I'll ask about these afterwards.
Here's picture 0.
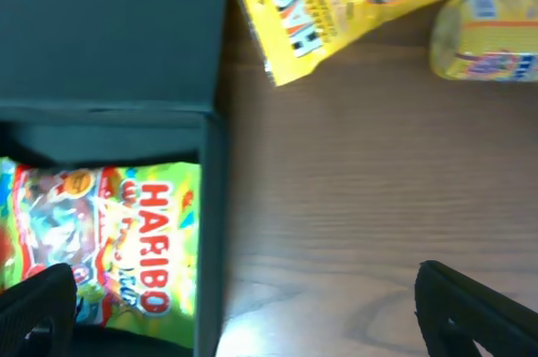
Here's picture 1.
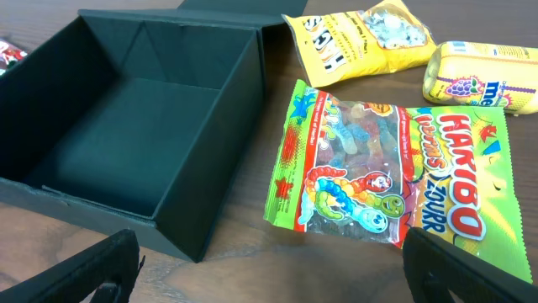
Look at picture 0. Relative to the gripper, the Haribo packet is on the left.
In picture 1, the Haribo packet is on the right.
